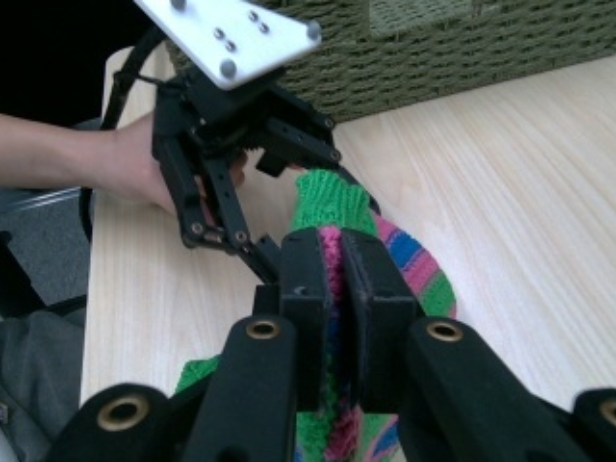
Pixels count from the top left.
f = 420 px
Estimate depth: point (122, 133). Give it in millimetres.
276 millimetres.
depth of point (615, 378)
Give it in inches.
9 inches.
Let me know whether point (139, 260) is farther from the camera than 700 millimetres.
No.
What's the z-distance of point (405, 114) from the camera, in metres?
0.37 metres.
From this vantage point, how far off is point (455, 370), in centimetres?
6 centimetres.
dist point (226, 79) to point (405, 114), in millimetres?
225 millimetres.
